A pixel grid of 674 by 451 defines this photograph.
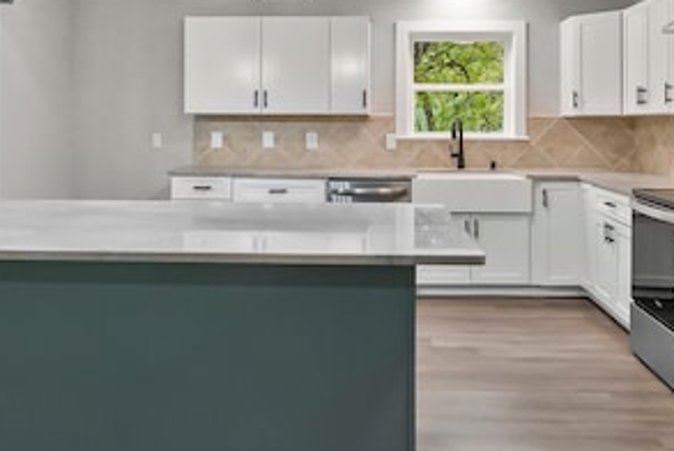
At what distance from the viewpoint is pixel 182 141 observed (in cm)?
627

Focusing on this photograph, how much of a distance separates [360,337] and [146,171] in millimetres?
4252

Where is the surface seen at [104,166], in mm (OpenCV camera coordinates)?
(-1842, -477, 6341)

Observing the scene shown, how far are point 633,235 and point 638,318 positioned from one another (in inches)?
17.2

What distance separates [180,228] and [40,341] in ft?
1.77

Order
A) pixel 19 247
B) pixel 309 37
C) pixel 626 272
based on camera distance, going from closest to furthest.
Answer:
pixel 19 247 < pixel 626 272 < pixel 309 37

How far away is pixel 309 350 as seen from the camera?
2.46 metres

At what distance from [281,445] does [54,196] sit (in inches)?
159

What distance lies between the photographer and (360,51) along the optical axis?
5.78 metres

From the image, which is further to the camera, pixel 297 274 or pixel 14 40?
pixel 14 40

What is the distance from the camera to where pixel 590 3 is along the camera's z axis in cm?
589

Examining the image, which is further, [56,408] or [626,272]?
[626,272]

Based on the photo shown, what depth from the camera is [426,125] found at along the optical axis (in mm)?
6182

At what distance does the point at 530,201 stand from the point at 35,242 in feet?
12.7

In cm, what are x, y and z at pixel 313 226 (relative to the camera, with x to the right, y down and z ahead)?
(-7, 0, 261)

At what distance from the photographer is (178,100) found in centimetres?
625

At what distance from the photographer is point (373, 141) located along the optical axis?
6162mm

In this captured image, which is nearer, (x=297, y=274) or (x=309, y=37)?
(x=297, y=274)

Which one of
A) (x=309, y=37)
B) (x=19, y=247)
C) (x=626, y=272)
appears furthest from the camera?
(x=309, y=37)

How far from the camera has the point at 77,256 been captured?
7.15 ft

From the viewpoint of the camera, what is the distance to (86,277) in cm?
247

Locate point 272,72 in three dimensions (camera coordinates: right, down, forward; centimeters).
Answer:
(-48, -114, 582)

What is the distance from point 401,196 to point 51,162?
2.63 m
